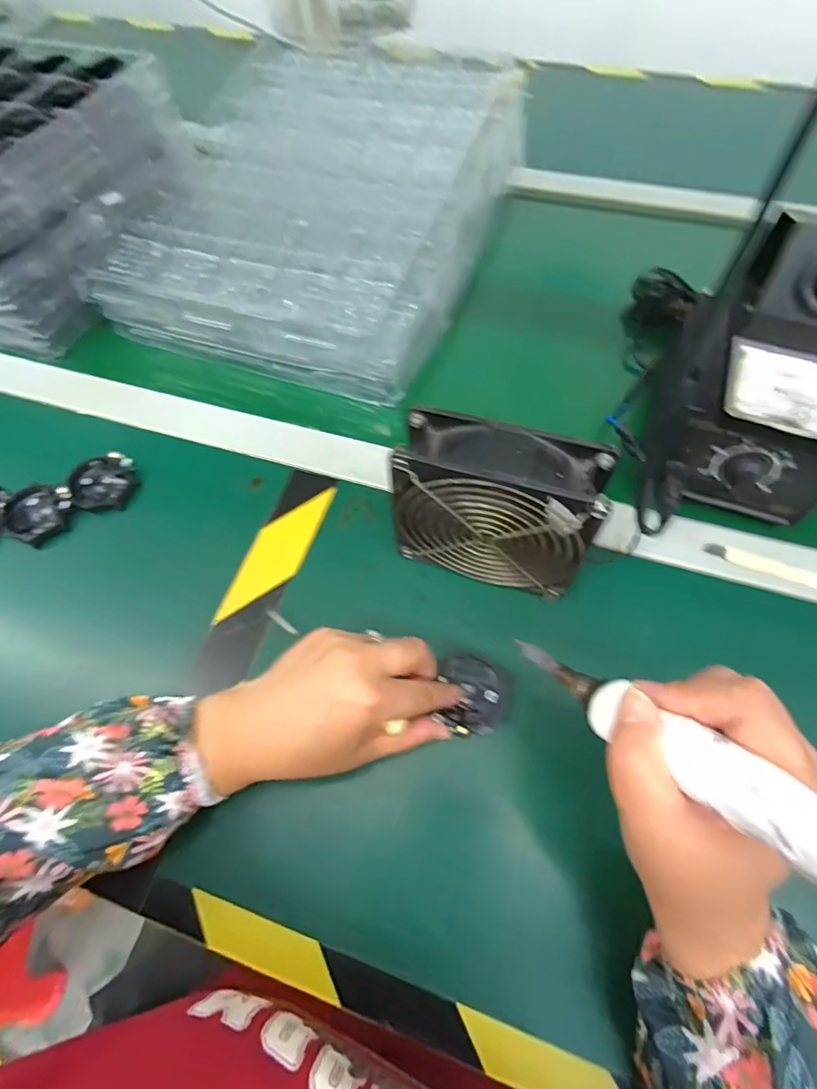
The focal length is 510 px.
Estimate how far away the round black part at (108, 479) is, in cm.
41.4
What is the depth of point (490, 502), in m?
0.292
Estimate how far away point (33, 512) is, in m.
0.395
